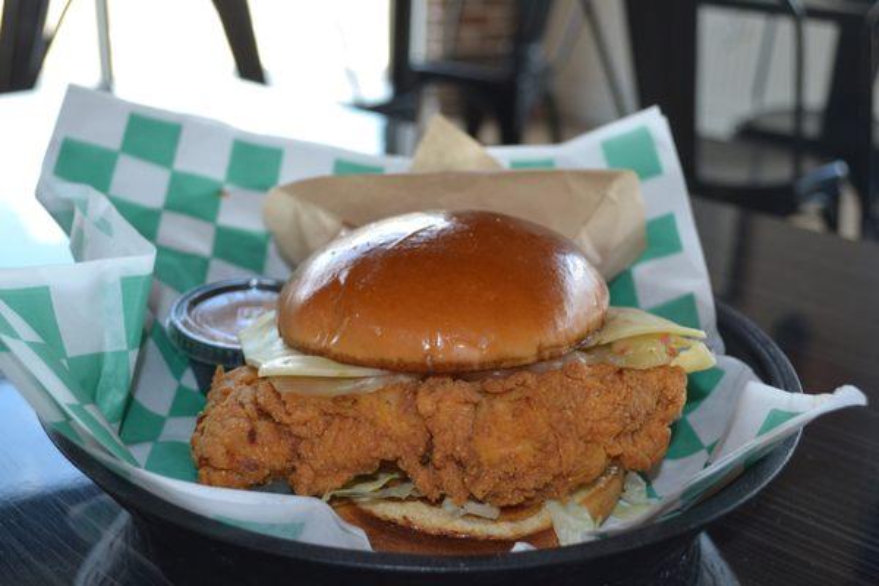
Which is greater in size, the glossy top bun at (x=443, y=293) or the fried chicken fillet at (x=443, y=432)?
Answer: fried chicken fillet
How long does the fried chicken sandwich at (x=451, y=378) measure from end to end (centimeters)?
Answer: 16.6
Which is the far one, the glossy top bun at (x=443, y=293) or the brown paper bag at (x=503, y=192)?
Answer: brown paper bag
